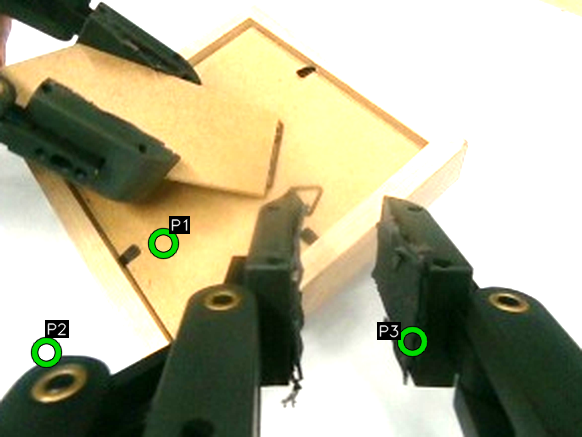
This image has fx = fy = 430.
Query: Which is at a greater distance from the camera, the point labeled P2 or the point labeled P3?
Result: That's the point labeled P2.
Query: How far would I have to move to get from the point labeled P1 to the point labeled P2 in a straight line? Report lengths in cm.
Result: Around 5.9 cm.
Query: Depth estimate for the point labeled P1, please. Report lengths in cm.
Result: Somewhere near 14.4 cm.
